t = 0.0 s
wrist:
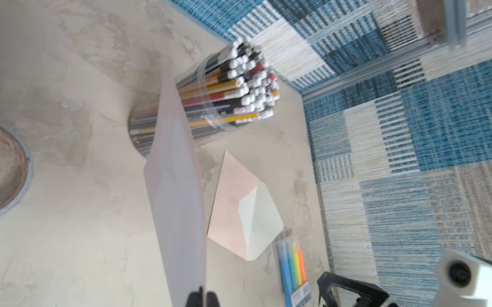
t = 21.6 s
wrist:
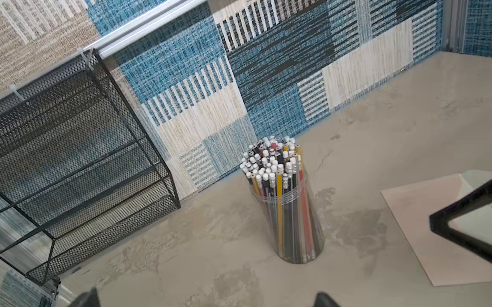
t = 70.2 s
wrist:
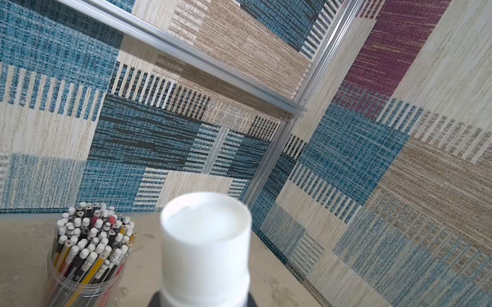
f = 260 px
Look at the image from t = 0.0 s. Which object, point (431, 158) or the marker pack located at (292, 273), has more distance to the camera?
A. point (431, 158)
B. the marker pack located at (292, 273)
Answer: A
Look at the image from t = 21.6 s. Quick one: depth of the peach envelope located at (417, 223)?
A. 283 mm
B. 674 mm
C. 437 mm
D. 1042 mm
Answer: C
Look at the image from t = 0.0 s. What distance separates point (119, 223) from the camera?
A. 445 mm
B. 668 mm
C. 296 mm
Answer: C
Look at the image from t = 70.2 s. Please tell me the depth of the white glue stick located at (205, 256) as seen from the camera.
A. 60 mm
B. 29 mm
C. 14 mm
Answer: A
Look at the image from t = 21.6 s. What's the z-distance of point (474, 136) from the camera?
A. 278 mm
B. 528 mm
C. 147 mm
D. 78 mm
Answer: B
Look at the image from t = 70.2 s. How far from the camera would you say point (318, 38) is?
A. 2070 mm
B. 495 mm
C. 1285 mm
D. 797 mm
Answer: D
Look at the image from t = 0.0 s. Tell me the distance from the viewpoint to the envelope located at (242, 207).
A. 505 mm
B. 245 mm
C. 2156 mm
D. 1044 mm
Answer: A
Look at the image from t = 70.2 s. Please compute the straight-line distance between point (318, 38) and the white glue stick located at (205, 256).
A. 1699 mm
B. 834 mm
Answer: B
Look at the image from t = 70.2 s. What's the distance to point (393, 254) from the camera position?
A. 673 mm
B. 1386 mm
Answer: A
